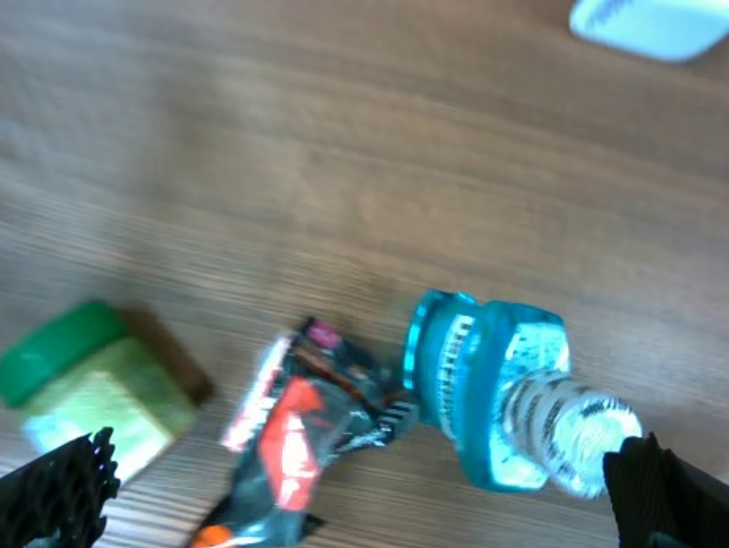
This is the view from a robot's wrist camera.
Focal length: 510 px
Is the green-lidded jar left or right of the robot hand? Answer in a sentence.
Answer:
For alignment with the green-lidded jar, the direction of travel is left.
Report the distance the green-lidded jar lies ahead of the fingertips along the gripper's heading. Measure in cm. Round it. Answer in a sentence.
Answer:
The along-axis distance from the fingertips to the green-lidded jar works out to 12cm.
